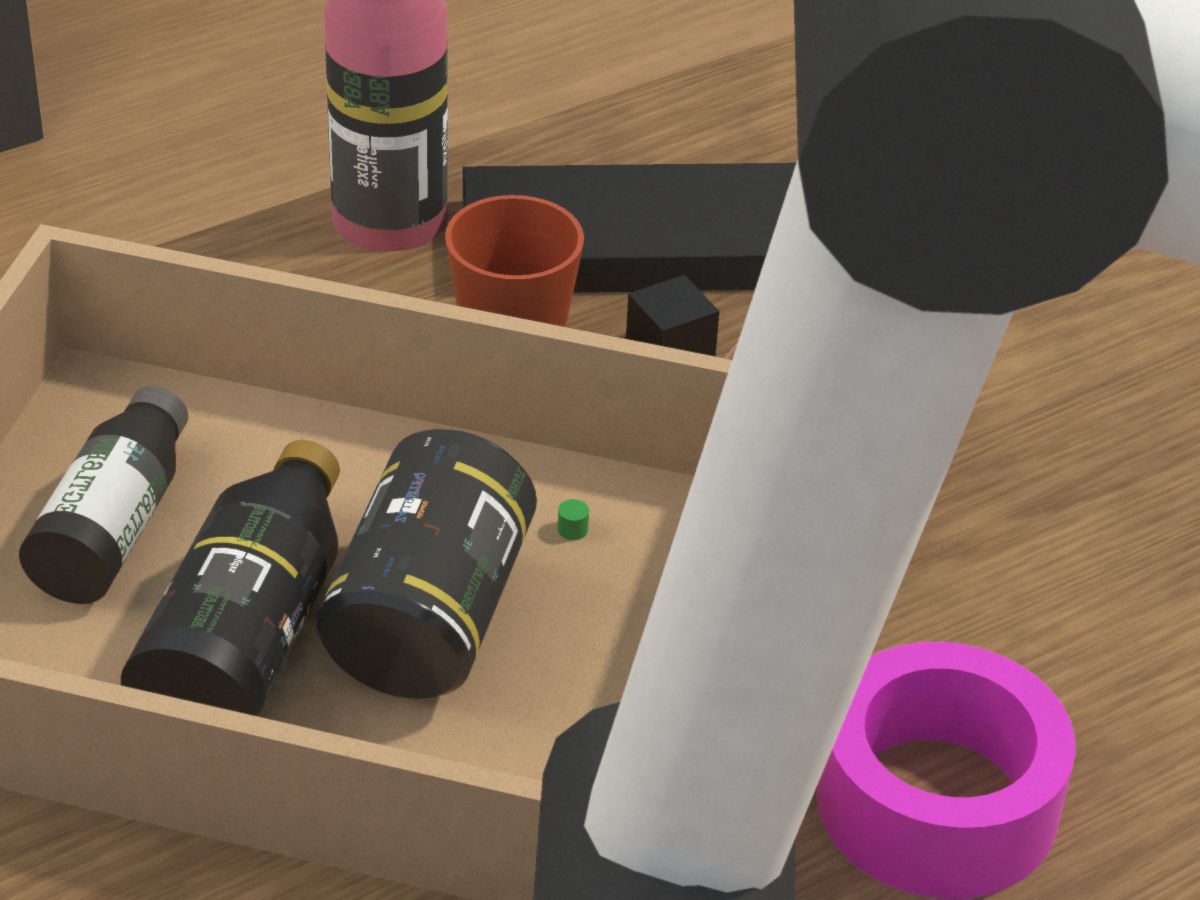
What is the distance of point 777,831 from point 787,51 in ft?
2.808

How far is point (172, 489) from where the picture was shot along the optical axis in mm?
1304

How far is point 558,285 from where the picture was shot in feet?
4.369

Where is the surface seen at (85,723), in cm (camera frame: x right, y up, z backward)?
(-22.0, -11.7, -111.3)

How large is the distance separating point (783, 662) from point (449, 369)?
552 mm

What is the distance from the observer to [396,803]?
1093 millimetres

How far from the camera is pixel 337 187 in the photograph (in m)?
1.449

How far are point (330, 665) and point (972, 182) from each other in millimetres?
626

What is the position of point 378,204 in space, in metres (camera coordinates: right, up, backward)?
(-0.123, 0.136, -1.439)

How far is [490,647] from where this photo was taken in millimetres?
1231

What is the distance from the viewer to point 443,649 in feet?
3.815

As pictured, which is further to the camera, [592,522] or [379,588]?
[592,522]

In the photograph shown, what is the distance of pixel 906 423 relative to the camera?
73.2 cm

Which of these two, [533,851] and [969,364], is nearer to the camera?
[969,364]

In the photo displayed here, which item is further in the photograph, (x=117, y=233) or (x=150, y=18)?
(x=150, y=18)

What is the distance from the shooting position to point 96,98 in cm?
267.3

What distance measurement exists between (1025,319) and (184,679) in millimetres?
538

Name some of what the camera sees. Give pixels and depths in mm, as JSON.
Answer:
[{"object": "block", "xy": [673, 317], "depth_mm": 1370}, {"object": "cap", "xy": [573, 519], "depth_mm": 1278}]
